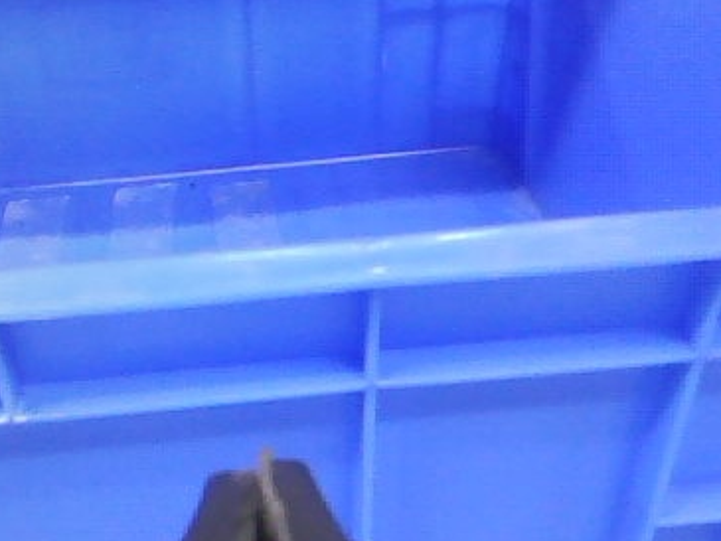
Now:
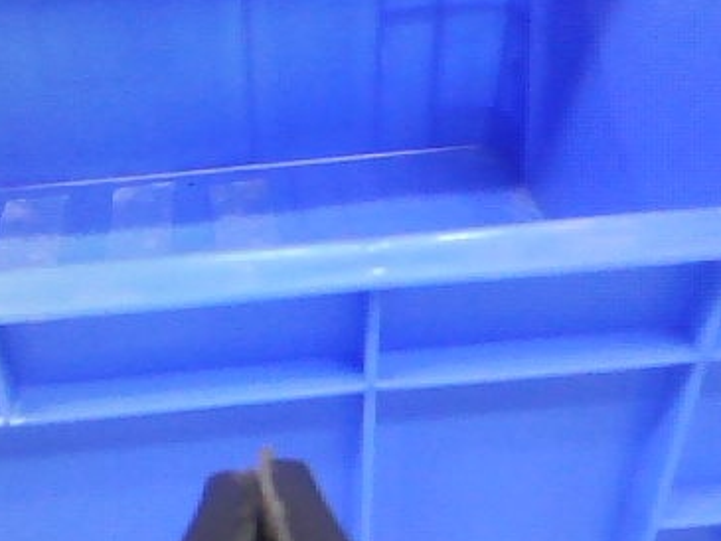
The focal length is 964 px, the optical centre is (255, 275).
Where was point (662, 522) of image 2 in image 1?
[659, 520]
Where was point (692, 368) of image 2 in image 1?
[689, 366]
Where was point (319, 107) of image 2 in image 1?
[319, 108]
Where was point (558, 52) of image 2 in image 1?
[557, 53]
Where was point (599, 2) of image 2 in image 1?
[599, 4]
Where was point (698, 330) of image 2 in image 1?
[694, 329]
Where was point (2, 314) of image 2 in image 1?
[6, 313]
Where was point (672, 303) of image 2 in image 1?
[670, 302]
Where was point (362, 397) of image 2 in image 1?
[362, 396]
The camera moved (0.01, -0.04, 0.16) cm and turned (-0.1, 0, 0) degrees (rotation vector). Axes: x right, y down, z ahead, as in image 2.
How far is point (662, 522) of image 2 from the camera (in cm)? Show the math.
In image 1: (659, 520)
Lens distortion: small
With the camera's turn undone = (659, 520) rotated by (0.1, 0, 0) degrees = (659, 518)
Parallax in y = 518 - 522 = -4 px, too small to triangulate
Depth by eye: about 20.2 cm
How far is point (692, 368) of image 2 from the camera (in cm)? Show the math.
In image 1: (689, 366)
Lens distortion: small
With the camera's turn undone = (689, 366) rotated by (0.1, 0, 0) degrees = (689, 364)
Parallax in y = 364 - 368 = -4 px, too small to triangulate
Depth by eye: about 17.9 cm
